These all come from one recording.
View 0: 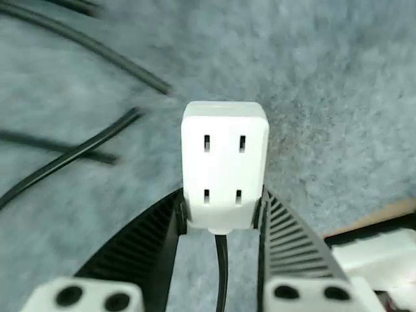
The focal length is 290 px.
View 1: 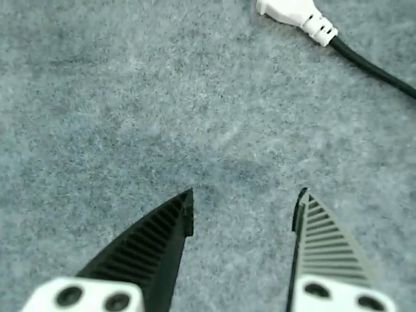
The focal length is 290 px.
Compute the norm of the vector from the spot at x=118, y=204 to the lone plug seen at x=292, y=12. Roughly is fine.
Taking depth into account, the spot at x=118, y=204 and the lone plug seen at x=292, y=12 are 13 cm apart.

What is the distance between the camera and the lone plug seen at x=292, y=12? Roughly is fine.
Relative to the camera, the lone plug seen at x=292, y=12 sits at a depth of 14 cm.

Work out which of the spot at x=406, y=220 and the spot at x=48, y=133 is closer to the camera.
Looking at the spot at x=406, y=220 and the spot at x=48, y=133, the camera sits closer to the spot at x=406, y=220.

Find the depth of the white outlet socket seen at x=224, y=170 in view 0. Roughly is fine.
The range from the camera to the white outlet socket seen at x=224, y=170 in view 0 is 11 cm.

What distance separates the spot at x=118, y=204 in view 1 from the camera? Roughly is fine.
The distance between the camera and the spot at x=118, y=204 in view 1 comes out to 15 cm.

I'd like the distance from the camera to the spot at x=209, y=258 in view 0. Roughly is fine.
The spot at x=209, y=258 in view 0 has a depth from the camera of 20 cm.

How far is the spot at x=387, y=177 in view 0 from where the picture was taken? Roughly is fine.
Seen from the camera, the spot at x=387, y=177 in view 0 lies at a depth of 17 cm.

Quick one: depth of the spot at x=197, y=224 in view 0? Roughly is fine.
The depth of the spot at x=197, y=224 in view 0 is 12 cm.

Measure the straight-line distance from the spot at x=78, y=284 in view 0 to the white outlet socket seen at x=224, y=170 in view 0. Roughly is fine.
The white outlet socket seen at x=224, y=170 in view 0 lies at a distance from the spot at x=78, y=284 in view 0 of about 6 cm.

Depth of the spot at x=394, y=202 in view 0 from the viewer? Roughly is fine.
The spot at x=394, y=202 in view 0 lies at roughly 18 cm from the camera.

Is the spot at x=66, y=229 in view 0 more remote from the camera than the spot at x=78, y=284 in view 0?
yes

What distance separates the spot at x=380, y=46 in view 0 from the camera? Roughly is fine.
Along the camera's viewing axis, the spot at x=380, y=46 in view 0 is 14 cm out.

